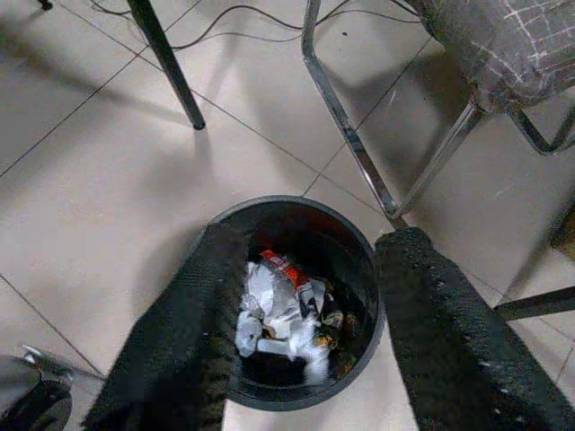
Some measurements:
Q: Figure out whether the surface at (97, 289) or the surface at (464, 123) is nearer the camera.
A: The surface at (464, 123).
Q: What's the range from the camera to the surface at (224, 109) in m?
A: 0.762 meters, roughly.
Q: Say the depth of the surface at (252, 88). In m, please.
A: Depth: 0.777 meters.
